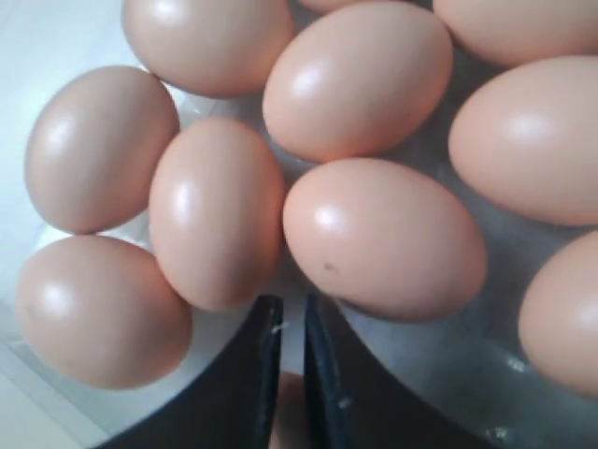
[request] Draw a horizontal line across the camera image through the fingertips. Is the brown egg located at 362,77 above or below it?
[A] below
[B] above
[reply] [B] above
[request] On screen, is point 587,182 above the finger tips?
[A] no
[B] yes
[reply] [B] yes
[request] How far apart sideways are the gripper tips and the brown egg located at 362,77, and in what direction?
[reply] 1.7 cm right
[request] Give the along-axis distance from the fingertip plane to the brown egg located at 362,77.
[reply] 2.1 cm
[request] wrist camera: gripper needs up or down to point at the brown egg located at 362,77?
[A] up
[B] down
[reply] [A] up
